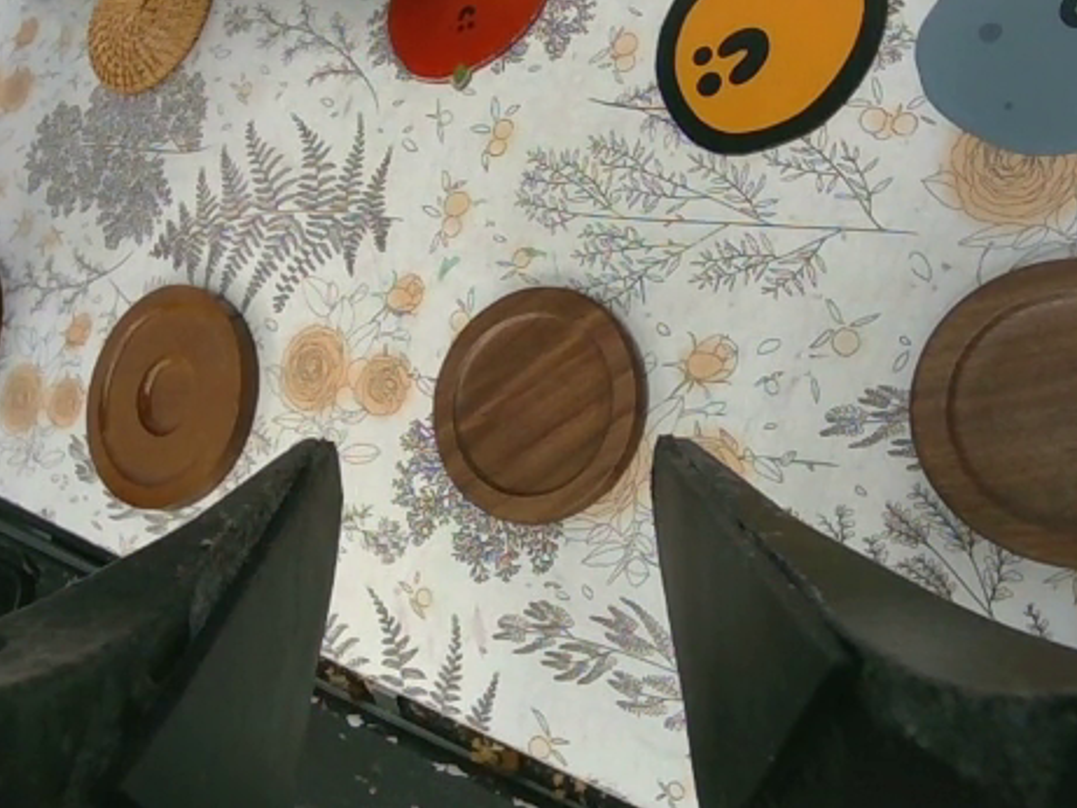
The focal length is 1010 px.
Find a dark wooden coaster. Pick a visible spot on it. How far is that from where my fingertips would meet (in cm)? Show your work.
Where the fingertips would meet: pixel (495, 458), depth ≈ 14.9 cm
Dark wooden coaster: pixel (171, 405), depth ≈ 48.7 cm
Forward = object depth - fingertip depth = 48.7 - 14.9 = 33.8 cm
Right of the fingertips ≈ -15.8 cm
Down from the fingertips ≈ 1.6 cm
Distance = √(forward² + right² + down²) = √(33.8² + (-15.8)² + 1.6²) = 37.3 cm
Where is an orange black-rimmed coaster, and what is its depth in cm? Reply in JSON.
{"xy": [769, 40], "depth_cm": 36.6}
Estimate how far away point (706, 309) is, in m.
0.36
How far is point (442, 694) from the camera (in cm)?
38.5
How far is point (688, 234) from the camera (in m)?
0.37
